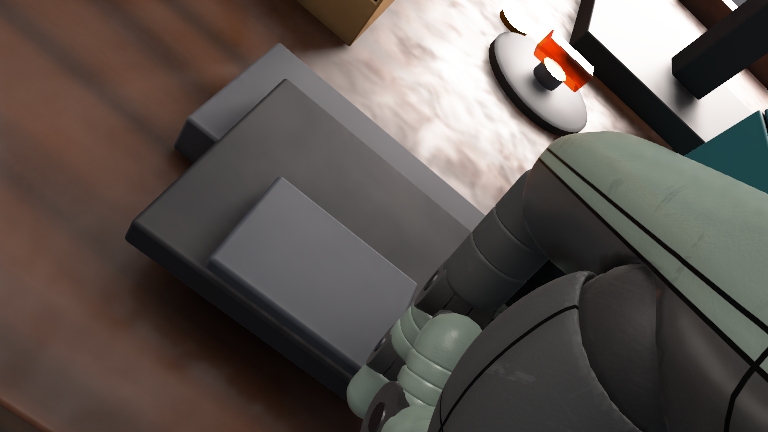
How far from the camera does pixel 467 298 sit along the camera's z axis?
16.6 centimetres

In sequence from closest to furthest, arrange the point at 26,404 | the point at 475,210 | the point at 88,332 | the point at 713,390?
the point at 713,390
the point at 26,404
the point at 88,332
the point at 475,210

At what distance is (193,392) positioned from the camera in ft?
0.736

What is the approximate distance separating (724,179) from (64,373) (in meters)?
0.214

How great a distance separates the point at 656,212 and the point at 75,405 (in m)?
0.200

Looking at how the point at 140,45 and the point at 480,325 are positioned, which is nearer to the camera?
the point at 480,325

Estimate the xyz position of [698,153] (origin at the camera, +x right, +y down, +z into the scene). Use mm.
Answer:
(283, -56, 505)

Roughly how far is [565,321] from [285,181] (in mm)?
171

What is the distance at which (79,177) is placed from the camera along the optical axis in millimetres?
243

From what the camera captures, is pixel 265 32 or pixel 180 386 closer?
pixel 180 386

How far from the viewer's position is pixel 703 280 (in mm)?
77

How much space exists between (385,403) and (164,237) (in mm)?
106

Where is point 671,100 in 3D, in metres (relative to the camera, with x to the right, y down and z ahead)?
(0.331, -0.133, 0.646)

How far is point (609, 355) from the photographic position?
0.084 meters

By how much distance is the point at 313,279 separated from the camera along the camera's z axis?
224 millimetres

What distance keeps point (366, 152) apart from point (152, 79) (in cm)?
11.7

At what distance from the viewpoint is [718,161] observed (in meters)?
0.472

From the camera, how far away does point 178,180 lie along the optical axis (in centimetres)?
22.2

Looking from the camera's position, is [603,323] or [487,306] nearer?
[603,323]

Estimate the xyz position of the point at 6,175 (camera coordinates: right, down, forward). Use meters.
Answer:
(-0.152, -0.016, 0.226)

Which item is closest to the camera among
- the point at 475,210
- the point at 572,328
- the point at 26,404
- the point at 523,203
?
the point at 572,328

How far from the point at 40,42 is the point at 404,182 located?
188 mm

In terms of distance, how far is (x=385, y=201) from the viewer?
28.2 centimetres
